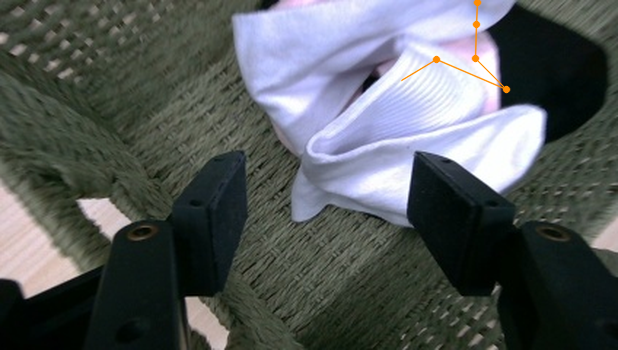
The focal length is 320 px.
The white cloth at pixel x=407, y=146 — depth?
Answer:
6.4 in
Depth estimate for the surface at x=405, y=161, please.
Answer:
6.6 in
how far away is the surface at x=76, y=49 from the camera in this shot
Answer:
6.8 in
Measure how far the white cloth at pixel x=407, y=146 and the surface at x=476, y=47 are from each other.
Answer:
3.3 in
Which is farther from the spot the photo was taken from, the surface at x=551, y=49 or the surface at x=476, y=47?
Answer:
the surface at x=551, y=49
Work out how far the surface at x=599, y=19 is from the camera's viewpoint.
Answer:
9.1 in
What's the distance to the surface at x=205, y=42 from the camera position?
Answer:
8.3 in
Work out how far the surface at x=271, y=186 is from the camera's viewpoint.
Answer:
8.2 in
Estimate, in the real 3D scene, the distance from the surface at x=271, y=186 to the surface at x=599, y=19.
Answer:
10.5 in
